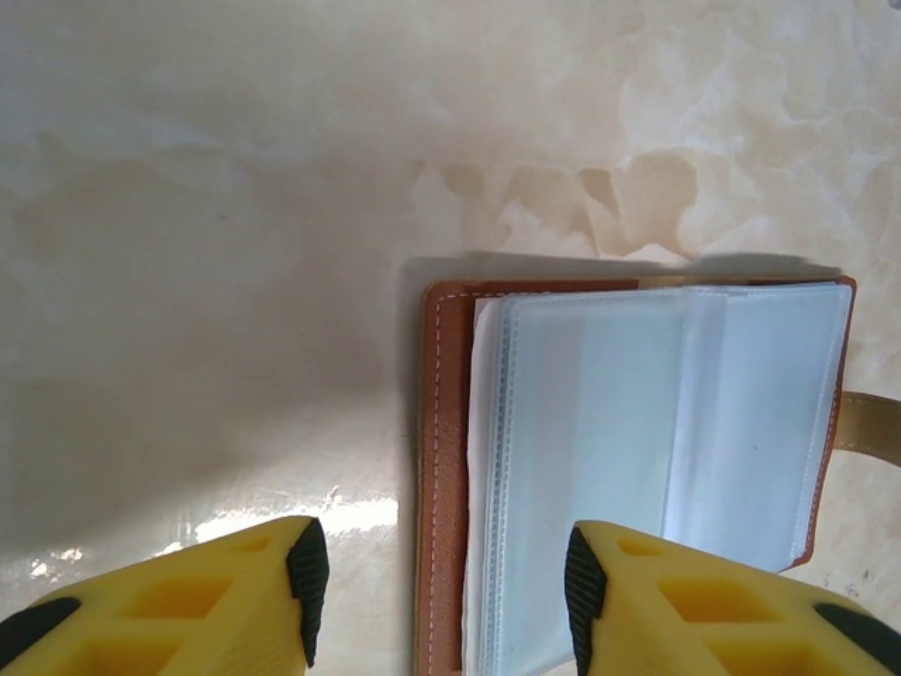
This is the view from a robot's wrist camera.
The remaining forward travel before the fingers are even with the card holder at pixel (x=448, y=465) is 2.8 cm.
